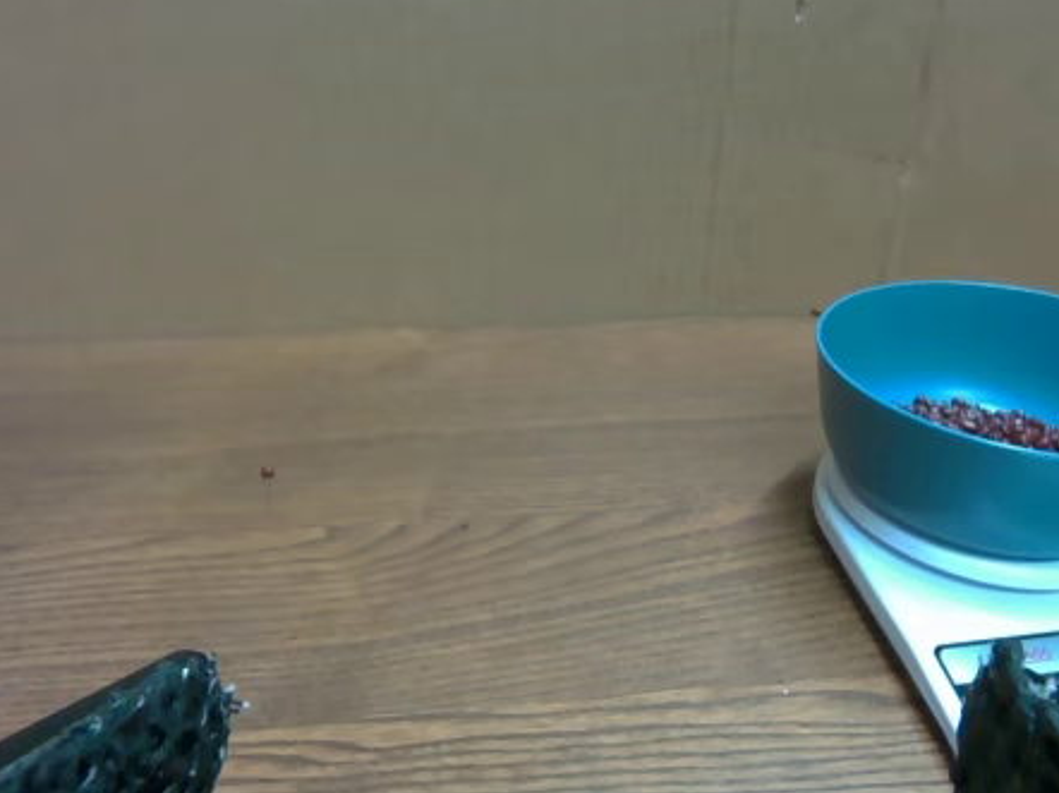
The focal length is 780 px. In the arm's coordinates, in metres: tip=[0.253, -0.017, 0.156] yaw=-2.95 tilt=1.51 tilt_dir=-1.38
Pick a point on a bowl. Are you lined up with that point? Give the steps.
Bowl: pixel (1000, 346)
Spot straight below the gripper: below the picture
Offset right in the picture ≈ 0.206 m
Offset up in the picture ≈ 0.306 m
Picture right, in the arm's axes = (cos(yaw), sin(yaw)) = (cos(-2.95), sin(-2.95)) = (-0.982, -0.190)
Picture up, in the arm's axes = (-sin(yaw), cos(yaw)) = (0.190, -0.982)
Move = offset right × picture right + offset up × picture up = 0.206 × (-0.982, -0.190) + 0.306 × (0.190, -0.982) = (-0.144, -0.340) m
Goal = tip + move = (0.253, -0.017) + (-0.144, -0.340) = (0.109, -0.357) m
Length of the move = √((-0.144)² + (-0.340)²) = 0.369 m
Lined up (within 0.02 m)? 0.369 ≥ 0.02, so no
